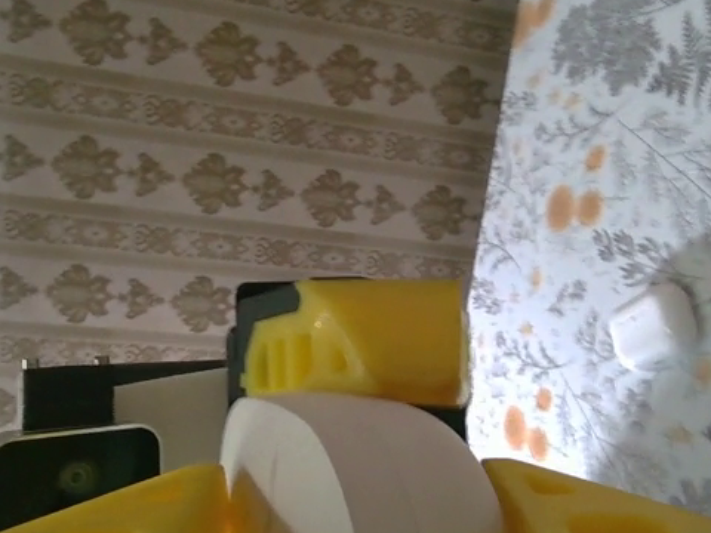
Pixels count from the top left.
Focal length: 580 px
the small white earbud located at (652,324) z-depth - 351 millimeters
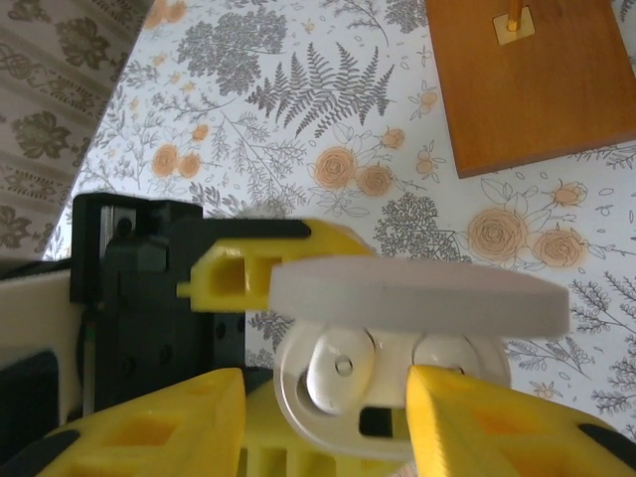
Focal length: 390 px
the case located at (387,393) z-depth - 95 millimeters
